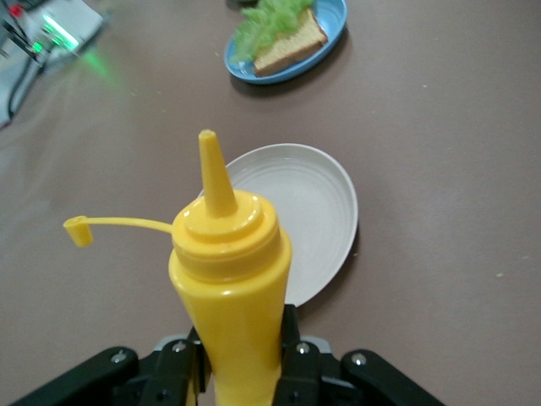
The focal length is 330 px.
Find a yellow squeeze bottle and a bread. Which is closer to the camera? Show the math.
Yellow squeeze bottle: at (230, 260), depth: about 9.6 cm
Bread: at (290, 50), depth: about 48.5 cm
Comparison: 9.6 < 48.5
Answer: yellow squeeze bottle
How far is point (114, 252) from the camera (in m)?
0.44
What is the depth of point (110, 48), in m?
0.85
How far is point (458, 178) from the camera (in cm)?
30.6
